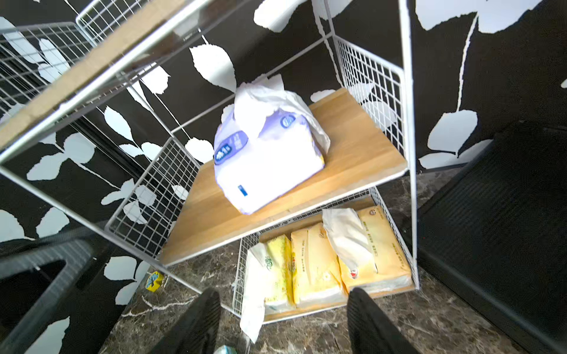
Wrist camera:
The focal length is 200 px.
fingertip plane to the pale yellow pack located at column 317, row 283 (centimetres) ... 16.1
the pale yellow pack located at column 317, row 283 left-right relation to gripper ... right
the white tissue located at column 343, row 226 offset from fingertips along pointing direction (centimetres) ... 22.2
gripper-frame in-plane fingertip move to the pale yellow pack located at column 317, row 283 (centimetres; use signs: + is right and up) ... [5.9, -19.7]
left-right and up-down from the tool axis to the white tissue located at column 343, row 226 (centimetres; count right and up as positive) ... [11.0, -13.7]
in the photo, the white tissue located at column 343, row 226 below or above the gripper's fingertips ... above
